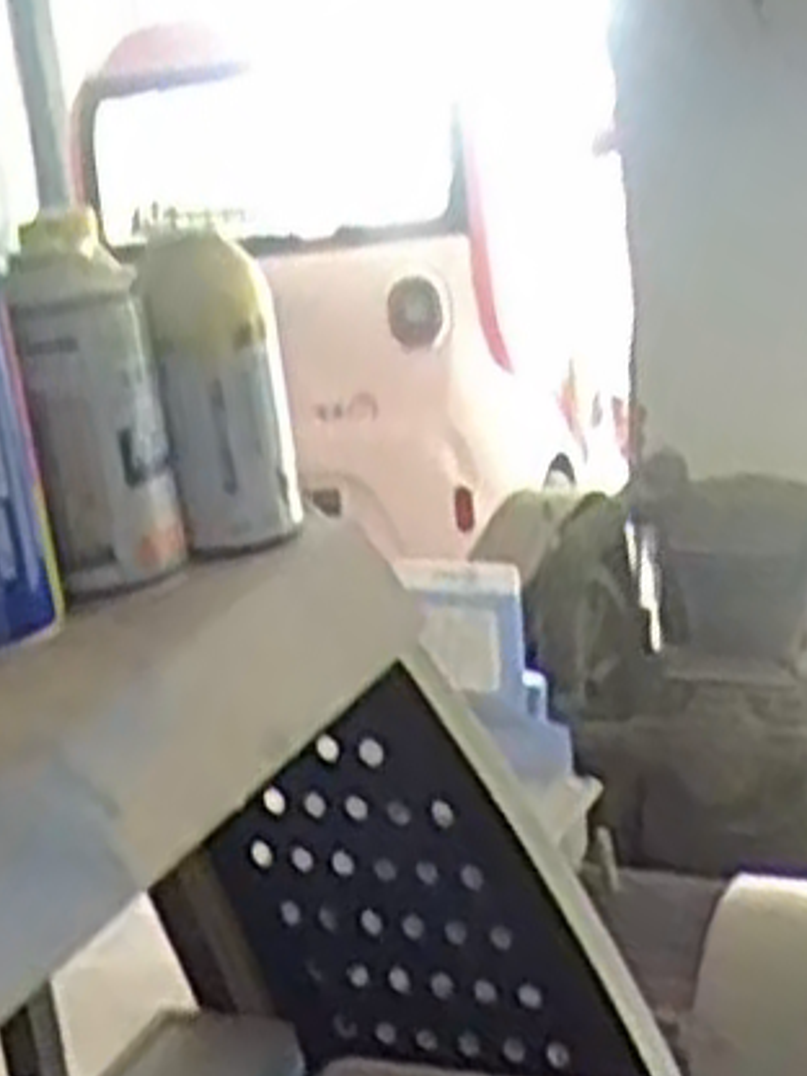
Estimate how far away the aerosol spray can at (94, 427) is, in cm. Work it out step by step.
Edges: (53, 212), (131, 589)
Physical size: about 15.0 cm
Apparent size = sqrt((131 - 53)^2 + (589 - 212)^2) = 385 px
Focal length: about 1810 px
Distance from the camera = focal length * physical size / apparent size = 1810 * 15.0 / 385 = 70.5 cm
